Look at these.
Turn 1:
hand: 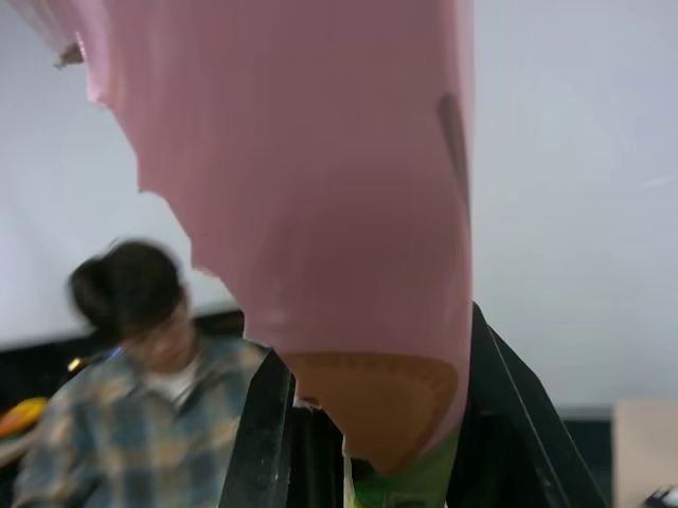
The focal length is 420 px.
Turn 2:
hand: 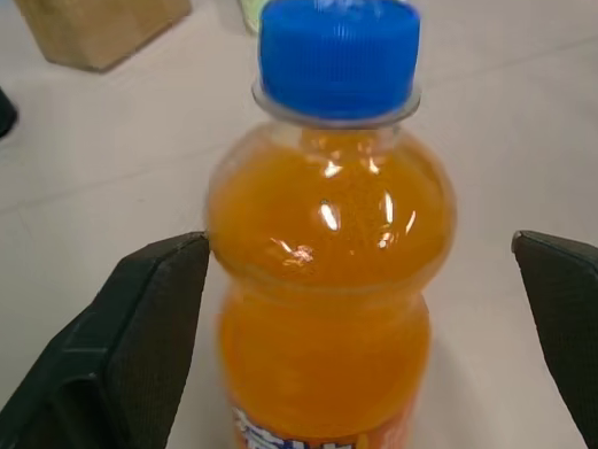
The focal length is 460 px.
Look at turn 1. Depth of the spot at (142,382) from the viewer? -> 87.7 cm
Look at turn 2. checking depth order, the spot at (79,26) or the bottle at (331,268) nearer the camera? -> the bottle at (331,268)
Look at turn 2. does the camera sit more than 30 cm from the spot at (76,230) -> nope
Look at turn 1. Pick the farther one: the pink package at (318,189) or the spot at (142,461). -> the spot at (142,461)
